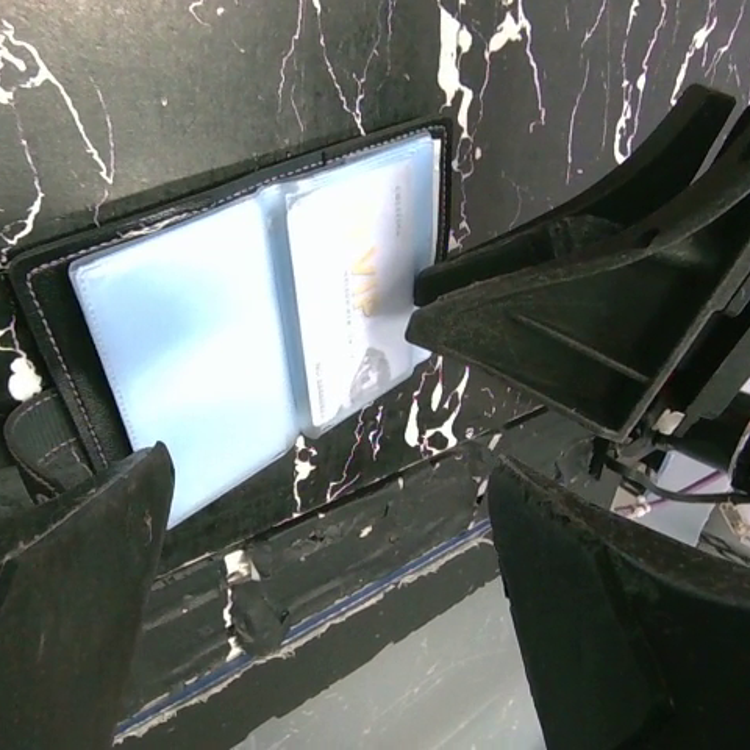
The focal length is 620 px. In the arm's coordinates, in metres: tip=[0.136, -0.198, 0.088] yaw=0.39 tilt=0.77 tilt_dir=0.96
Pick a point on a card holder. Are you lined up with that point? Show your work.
Card holder: pixel (183, 321)
Where the gripper would land if lowered vertically: (201, 365)
Error right in the picture ≈ -0.003 m
Error up in the picture ≈ 0.016 m
Picture right, in the arm's axes = (cos(yaw), sin(yaw)) = (cos(0.39), sin(0.39)) = (0.925, 0.380)
Picture up, in the arm's axes = (-sin(yaw), cos(yaw)) = (-0.380, 0.925)
Move = error right · picture right + error up · picture up = -0.003 · (0.925, 0.380) + 0.016 · (-0.380, 0.925) = (-0.009, 0.014) m
New position = tip + move = (0.136, -0.198) + (-0.009, 0.014) = (0.127, -0.184) m
Length of the move = √((-0.009)² + 0.014²) = 0.017 m
Lined up (within 0.02 m)? 0.017 < 0.02, so yes
